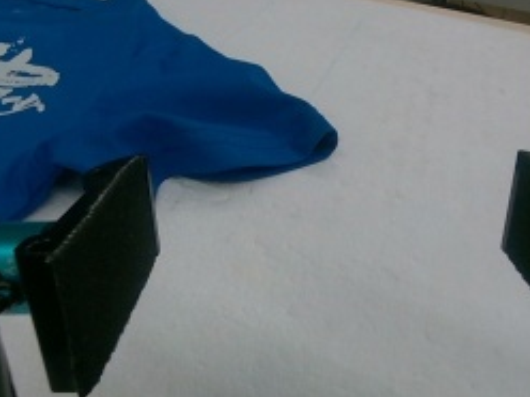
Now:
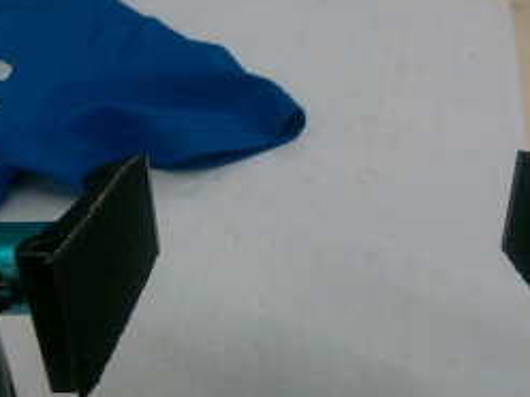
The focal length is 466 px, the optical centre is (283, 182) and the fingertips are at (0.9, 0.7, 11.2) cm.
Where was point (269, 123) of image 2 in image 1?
[303, 142]
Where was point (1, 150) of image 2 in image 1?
[52, 150]
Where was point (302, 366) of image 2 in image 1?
[328, 376]
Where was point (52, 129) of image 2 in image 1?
[97, 134]
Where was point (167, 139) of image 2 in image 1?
[205, 151]
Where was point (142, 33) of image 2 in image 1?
[182, 49]
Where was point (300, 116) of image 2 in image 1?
[332, 137]
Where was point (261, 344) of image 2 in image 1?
[288, 353]
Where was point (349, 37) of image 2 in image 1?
[380, 65]
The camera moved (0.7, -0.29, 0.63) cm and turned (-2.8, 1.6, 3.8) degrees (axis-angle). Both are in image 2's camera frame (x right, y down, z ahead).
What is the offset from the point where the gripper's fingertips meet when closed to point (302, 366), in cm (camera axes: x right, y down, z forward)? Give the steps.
Match in image 1: (328, 376)
Lens distortion: small
With the camera's turn undone = (328, 376) rotated by (2.8, -1.6, -3.8) degrees = (326, 346)
Shift in x = 326 - 302 = 24 px
Pixels from centre = 326 - 283 = 43 px
Depth = (focal length * move right - pixels from centre * move ahead) / shift = (466 * 0.7 - 43 * 0.63) / 24 = (326.2 - 27.09) / 24 = 299.11 / 24 = 12.5 cm
Right of the camera = (x - centre x) * depth / focal length = (302 - 283) * 12.5 / 466 = 0.5 cm
Down from the camera = (y - centre y) * depth / focal length = (366 - 182) * 12.5 / 466 = 4.9 cm
From the fingertips = (right, down, depth) - fingertips = (0.5, 4.9, 12.5) - (0.9, 0.7, 11.2) = (-0.4, 4.2, 1.3) cm
If I closed now, would that point be between the fingertips? no
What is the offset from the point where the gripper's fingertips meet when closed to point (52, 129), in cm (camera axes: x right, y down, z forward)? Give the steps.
Match in image 1: (97, 134)
Lens distortion: small
With the camera's turn undone = (97, 134) rotated by (2.8, -1.6, -3.8) degrees = (77, 123)
Shift in x = 77 - 52 = 25 px
Pixels from centre = 77 - 283 = -206 px
Depth = (focal length * move right - pixels from centre * move ahead) / shift = (466 * 0.7 - (-206) * 0.63) / 25 = (326.2 - (-129.78)) / 25 = 455.98 / 25 = 18.2 cm
Right of the camera = (x - centre x) * depth / focal length = (52 - 283) * 18.2 / 466 = -9.0 cm
Down from the camera = (y - centre y) * depth / focal length = (129 - 182) * 18.2 / 466 = -2.1 cm
From the fingertips = (right, down, depth) - fingertips = (-9.0, -2.1, 18.2) - (0.9, 0.7, 11.2) = (-9.9, -2.8, 7.0) cm
If I closed now, would that point be between the fingertips? no
